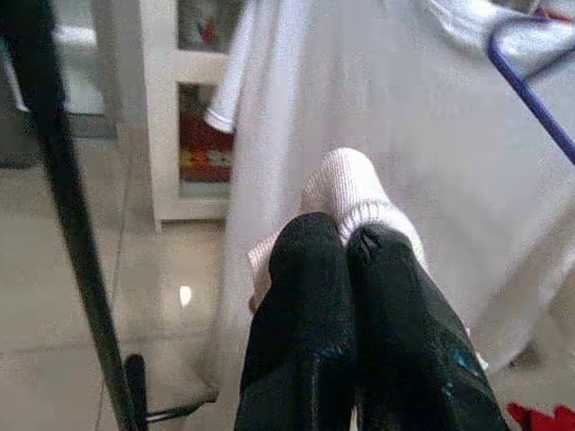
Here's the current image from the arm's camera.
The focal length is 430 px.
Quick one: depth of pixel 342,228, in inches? 3.3 in.
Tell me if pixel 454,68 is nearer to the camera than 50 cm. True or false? true
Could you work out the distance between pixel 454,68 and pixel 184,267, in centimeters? I'd say 80.3 cm.
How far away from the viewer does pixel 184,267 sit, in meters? 0.993 m.
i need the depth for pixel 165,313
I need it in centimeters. The depth is 91.4 cm.
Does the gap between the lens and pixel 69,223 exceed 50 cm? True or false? false
